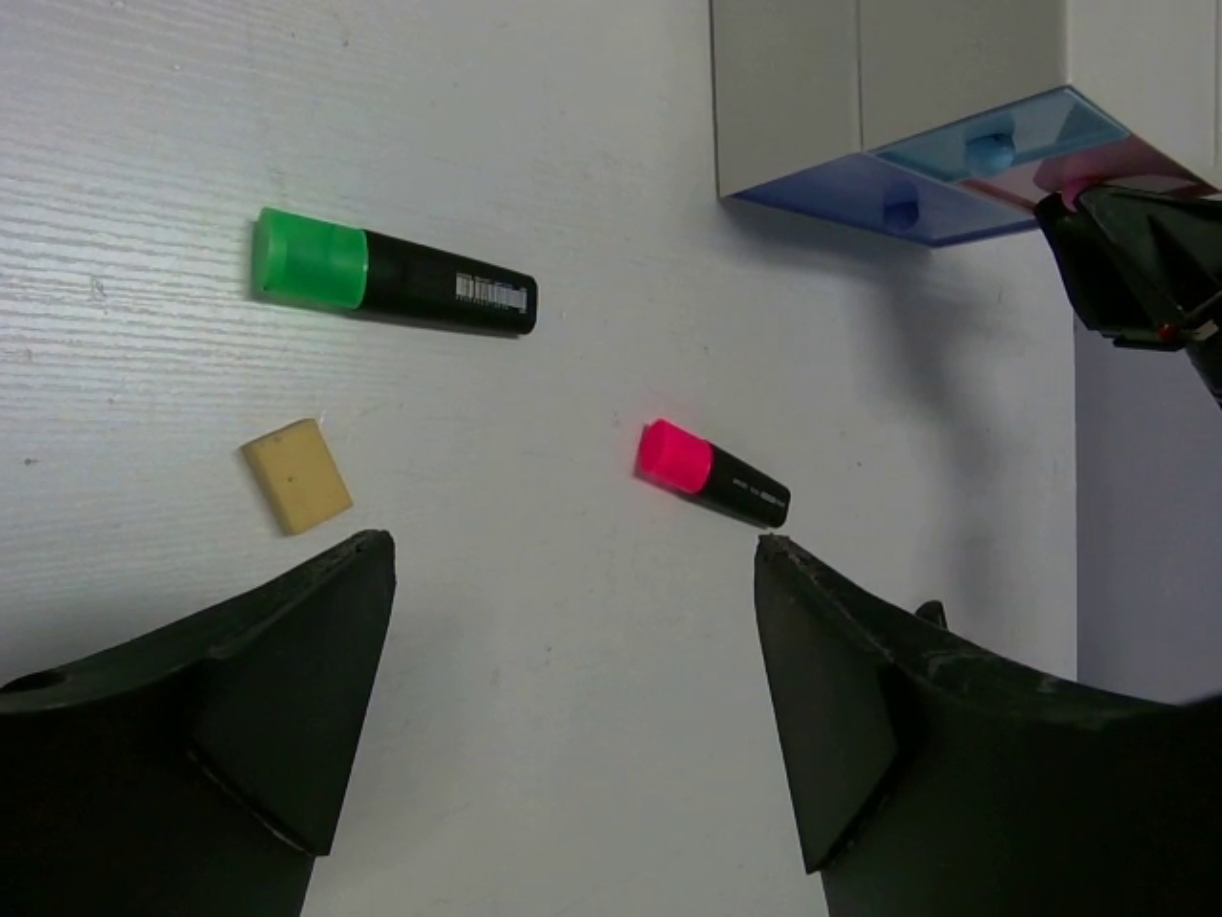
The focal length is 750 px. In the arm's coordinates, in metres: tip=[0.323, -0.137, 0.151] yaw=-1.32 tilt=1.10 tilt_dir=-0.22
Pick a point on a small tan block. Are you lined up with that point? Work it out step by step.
Small tan block: at (291, 459)
Spot straight below the gripper: (313, 527)
Gap right in the picture ≈ -0.013 m
Gap up in the picture ≈ 0.022 m
Picture right, in the arm's axes = (cos(yaw), sin(yaw)) = (cos(-1.32), sin(-1.32)) = (0.248, -0.969)
Picture up, in the arm's axes = (-sin(yaw), cos(yaw)) = (0.969, 0.248)
Move = gap right × picture right + gap up × picture up = -0.013 × (0.248, -0.969) + 0.022 × (0.969, 0.248) = (0.018, 0.018) m
Target = tip + move = (0.323, -0.137) + (0.018, 0.018) = (0.341, -0.119) m
Length of the move = √(0.018² + 0.018²) = 0.025 m
Lined up (within 0.02 m)? 0.025 ≥ 0.02, so no
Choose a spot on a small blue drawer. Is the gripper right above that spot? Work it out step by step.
Small blue drawer: at (1045, 125)
Spot straight below the gripper: (313, 527)
Gap right in the picture ≈ 0.229 m
Gap up in the picture ≈ 0.157 m
Picture right, in the arm's axes = (cos(yaw), sin(yaw)) = (cos(-1.32), sin(-1.32)) = (0.248, -0.969)
Picture up, in the arm's axes = (-sin(yaw), cos(yaw)) = (0.969, 0.248)
Move = gap right × picture right + gap up × picture up = 0.229 × (0.248, -0.969) + 0.157 × (0.969, 0.248) = (0.209, -0.183) m
Target = tip + move = (0.323, -0.137) + (0.209, -0.183) = (0.532, -0.320) m
Length of the move = √(0.209² + (-0.183)²) = 0.278 m
Lined up (within 0.02 m)? 0.278 ≥ 0.02, so no
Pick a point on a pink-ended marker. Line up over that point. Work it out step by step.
Pink-ended marker: at (676, 459)
Spot straight below the gripper: (313, 527)
Gap right in the picture ≈ 0.157 m
Gap up in the picture ≈ 0.027 m
Picture right, in the arm's axes = (cos(yaw), sin(yaw)) = (cos(-1.32), sin(-1.32)) = (0.248, -0.969)
Picture up, in the arm's axes = (-sin(yaw), cos(yaw)) = (0.969, 0.248)
Move = gap right × picture right + gap up × picture up = 0.157 × (0.248, -0.969) + 0.027 × (0.969, 0.248) = (0.065, -0.145) m
Target = tip + move = (0.323, -0.137) + (0.065, -0.145) = (0.388, -0.282) m
Length of the move = √(0.065² + (-0.145)²) = 0.159 m
Lined up already (within 0.02 m)? 0.159 ≥ 0.02, so no
